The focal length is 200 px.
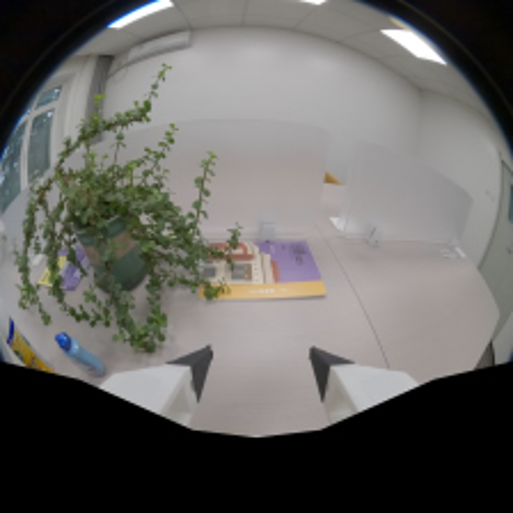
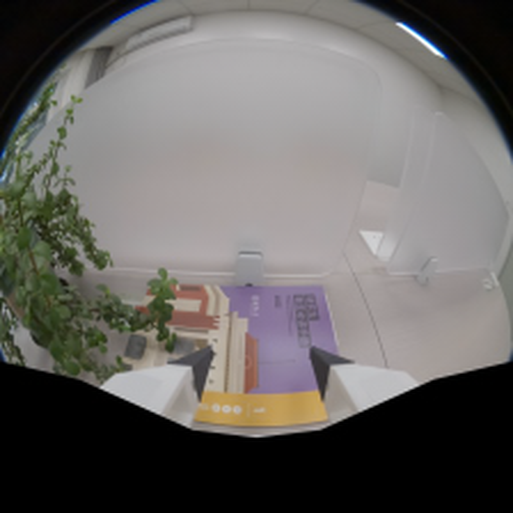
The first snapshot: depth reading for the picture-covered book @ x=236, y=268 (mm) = 437
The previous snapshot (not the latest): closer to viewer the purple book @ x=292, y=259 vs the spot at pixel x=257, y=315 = spot at pixel x=257, y=315
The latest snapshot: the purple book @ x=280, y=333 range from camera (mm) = 222
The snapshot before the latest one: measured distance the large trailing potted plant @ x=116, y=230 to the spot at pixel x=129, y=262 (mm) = 85
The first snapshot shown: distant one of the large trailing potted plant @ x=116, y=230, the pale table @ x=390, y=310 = pale table
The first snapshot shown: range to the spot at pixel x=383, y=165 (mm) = 416
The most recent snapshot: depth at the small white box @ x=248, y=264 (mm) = 255
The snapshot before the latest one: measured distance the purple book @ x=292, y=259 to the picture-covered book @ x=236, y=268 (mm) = 130
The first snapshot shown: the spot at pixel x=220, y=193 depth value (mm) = 446
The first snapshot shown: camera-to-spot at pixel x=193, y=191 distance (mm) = 433
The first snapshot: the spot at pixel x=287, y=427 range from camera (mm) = 197
